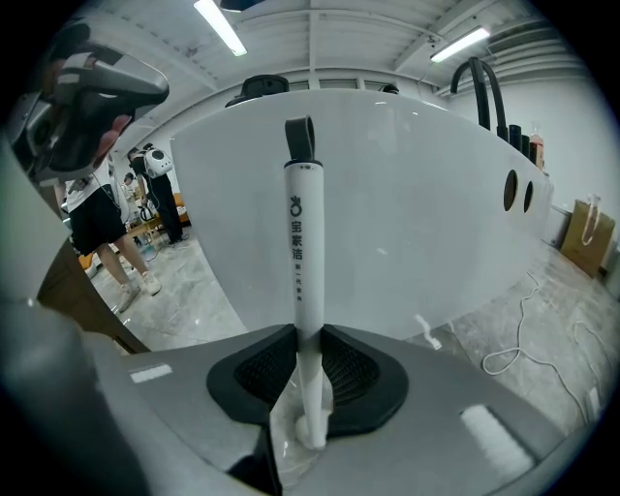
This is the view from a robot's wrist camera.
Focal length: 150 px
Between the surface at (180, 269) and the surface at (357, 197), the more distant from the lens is the surface at (180, 269).
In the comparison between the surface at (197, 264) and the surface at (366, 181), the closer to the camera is the surface at (366, 181).
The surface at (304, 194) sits 3.2in from the camera.
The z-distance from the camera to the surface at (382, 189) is 7.8in.
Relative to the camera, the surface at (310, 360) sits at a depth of 4.0in.
